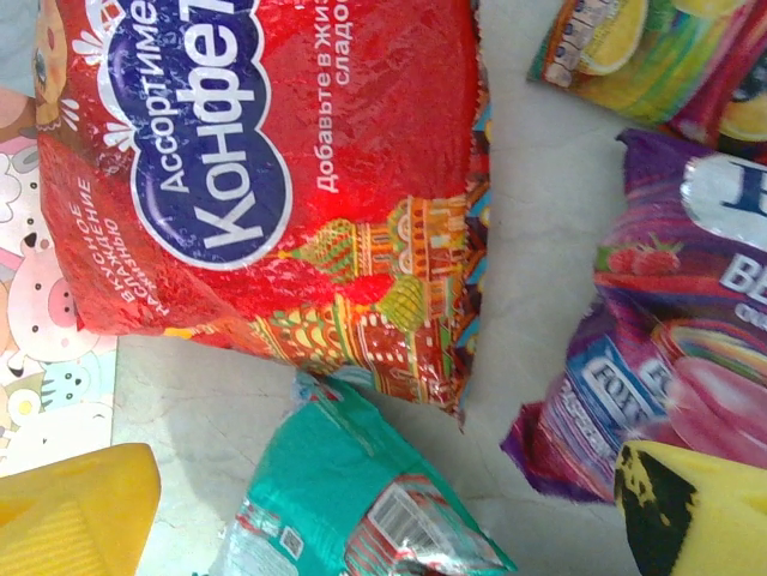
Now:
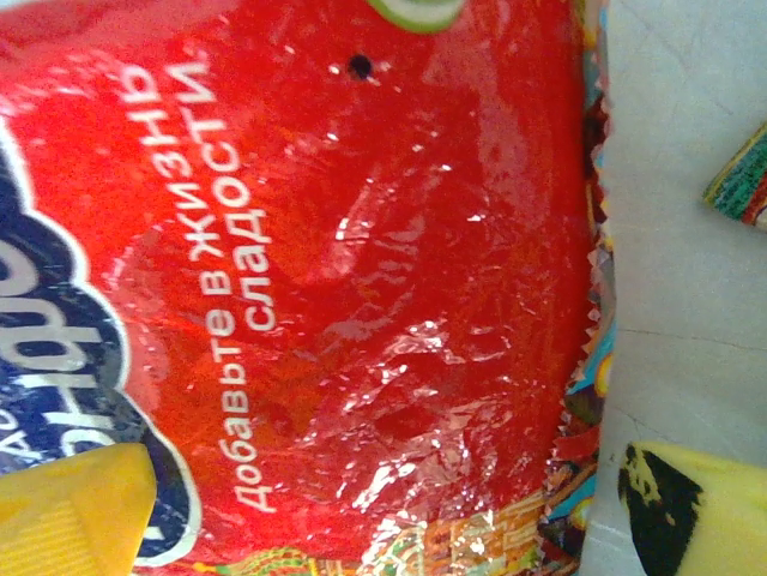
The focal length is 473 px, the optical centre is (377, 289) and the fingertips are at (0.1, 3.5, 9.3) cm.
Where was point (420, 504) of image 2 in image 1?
[409, 186]
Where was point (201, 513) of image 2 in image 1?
[292, 205]
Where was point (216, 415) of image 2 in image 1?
[314, 131]
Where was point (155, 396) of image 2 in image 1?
[280, 125]
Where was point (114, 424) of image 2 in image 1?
[246, 156]
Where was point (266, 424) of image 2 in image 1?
[340, 134]
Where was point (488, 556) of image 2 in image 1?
[441, 232]
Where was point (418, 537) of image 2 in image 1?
[408, 206]
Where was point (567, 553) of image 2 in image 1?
[480, 240]
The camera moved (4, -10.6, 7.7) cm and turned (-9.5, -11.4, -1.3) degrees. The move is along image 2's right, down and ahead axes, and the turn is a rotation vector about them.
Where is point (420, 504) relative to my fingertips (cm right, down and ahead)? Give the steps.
Same point in image 1: (409, 186)
Lens distortion: small
With the camera's turn undone = (409, 186) rotated by (9.5, 11.4, 1.3) degrees = (514, 96)
Parallax in y = 96 - 504 = -408 px
Pixels from centre = 96 - 289 = -193 px
Depth = (focal length × move down - pixels from centre × move ahead) / parallax = (473 × (-10.6) - (-193) × 7.7) / (-408) = (-5013.8 - (-1486.1)) / (-408) = -3527.7 / (-408) = 8.6 cm
Right of the camera = (x - centre x) × depth / focal length = (420 - 377) × 8.6 / 473 = 0.8 cm
Down from the camera = (y - centre y) × depth / focal length = (504 - 289) × 8.6 / 473 = 3.9 cm
Offset = (right, down, depth) - fingertips = (0.8, 3.9, 8.6) - (0.1, 3.5, 9.3) = (0.7, 0.4, -0.7) cm
Between the fingers? yes
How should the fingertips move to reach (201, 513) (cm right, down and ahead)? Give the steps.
Same point in image 1: (292, 205)
Lens distortion: small
With the camera's turn undone = (292, 205) rotated by (9.5, 11.4, 1.3) degrees = (388, 122)
Parallax in y = 122 - 513 = -391 px
Pixels from centre = 122 - 289 = -167 px
Depth = (focal length × move down - pixels from centre × move ahead) / parallax = (473 × (-10.6) - (-167) × 7.7) / (-391) = (-5013.8 - (-1285.9)) / (-391) = -3727.9 / (-391) = 9.5 cm
Right of the camera = (x - centre x) × depth / focal length = (201 - 377) × 9.5 / 473 = -3.5 cm
Down from the camera = (y - centre y) × depth / focal length = (513 - 289) × 9.5 / 473 = 4.5 cm
Offset = (right, down, depth) - fingertips = (-3.5, 4.5, 9.5) - (0.1, 3.5, 9.3) = (-3.6, 1.0, 0.2) cm
Between the fingers? maybe
